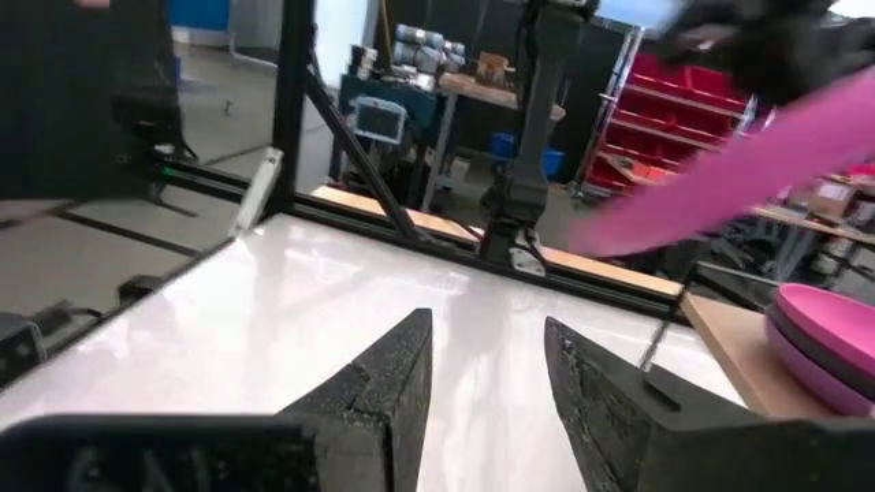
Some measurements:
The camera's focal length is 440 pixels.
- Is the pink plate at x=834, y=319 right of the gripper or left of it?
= right
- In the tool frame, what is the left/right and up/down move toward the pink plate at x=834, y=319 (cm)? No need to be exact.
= 26 right, 9 down
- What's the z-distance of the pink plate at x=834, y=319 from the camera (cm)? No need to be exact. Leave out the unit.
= 30
